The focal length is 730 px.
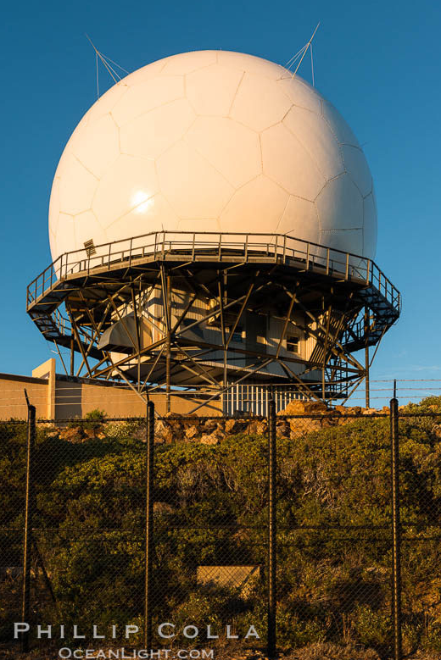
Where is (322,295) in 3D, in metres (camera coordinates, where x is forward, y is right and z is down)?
(30.69, 4.29, -1.46)

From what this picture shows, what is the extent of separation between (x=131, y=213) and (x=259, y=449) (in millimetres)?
15042

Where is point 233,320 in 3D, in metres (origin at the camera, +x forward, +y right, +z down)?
(31.28, 0.56, -0.40)

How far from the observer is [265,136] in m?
28.3

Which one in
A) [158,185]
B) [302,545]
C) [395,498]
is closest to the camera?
[395,498]

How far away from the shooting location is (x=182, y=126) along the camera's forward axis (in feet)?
93.2

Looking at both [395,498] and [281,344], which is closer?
[395,498]

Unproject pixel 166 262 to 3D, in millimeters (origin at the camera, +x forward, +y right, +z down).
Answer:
(26986, -1983, -2499)

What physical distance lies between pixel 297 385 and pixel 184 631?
19.4 m

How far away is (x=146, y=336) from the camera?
30.1 m

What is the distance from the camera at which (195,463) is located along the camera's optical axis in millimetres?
15507

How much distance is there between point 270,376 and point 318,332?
287 cm

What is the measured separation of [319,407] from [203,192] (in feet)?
30.7

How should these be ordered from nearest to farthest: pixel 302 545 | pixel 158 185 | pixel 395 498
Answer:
pixel 395 498 → pixel 302 545 → pixel 158 185

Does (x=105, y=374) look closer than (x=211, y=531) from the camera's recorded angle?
No

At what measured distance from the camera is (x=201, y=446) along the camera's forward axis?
54.8 ft

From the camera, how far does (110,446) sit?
17.1 meters

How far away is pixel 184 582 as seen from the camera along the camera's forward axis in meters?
12.0

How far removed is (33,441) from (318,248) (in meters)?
19.3

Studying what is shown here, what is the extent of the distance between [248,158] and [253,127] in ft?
4.62

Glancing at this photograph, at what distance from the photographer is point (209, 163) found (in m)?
27.7

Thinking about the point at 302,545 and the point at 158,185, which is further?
the point at 158,185

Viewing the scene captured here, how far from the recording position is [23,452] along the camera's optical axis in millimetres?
14795
